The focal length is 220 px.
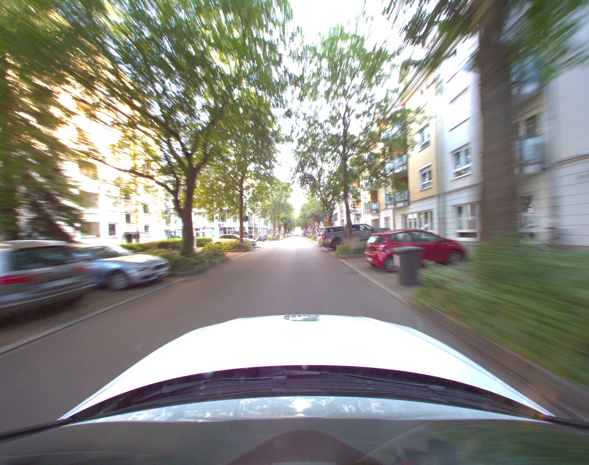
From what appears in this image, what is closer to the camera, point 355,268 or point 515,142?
point 515,142

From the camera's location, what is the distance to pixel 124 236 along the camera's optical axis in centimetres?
2495

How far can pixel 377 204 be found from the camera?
2442 cm

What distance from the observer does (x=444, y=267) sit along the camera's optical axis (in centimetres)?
440

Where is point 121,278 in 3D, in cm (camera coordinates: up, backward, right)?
(-140, -662, -533)

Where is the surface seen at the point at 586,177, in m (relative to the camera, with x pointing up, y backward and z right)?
(1.63, -6.75, 8.82)

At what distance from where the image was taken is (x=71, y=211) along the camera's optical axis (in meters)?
13.6

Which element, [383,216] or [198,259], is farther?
[383,216]

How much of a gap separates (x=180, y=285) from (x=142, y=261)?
1.40m

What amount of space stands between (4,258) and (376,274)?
8944mm

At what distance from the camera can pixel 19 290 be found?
13.3ft

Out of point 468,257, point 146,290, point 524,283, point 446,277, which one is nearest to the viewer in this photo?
point 524,283

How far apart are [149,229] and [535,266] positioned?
3442 cm

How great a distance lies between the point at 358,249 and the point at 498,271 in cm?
976

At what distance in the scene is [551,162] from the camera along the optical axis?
761 centimetres

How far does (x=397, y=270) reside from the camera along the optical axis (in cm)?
621

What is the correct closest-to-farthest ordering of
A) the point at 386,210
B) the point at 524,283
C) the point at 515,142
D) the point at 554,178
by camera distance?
the point at 524,283
the point at 515,142
the point at 554,178
the point at 386,210

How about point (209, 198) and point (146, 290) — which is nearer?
point (146, 290)

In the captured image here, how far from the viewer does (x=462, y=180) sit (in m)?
11.8

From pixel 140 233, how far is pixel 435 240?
97.7ft

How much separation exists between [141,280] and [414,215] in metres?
17.8

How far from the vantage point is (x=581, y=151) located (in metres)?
6.86

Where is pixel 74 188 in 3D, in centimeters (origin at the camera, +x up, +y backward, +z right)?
(215, -1136, -1155)
